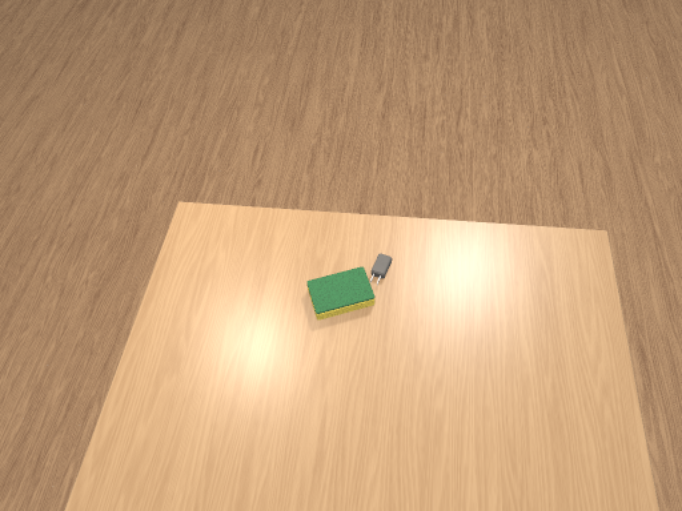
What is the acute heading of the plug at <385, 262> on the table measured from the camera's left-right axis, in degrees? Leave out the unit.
67
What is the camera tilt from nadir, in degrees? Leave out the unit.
35
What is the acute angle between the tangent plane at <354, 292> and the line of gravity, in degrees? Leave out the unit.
90
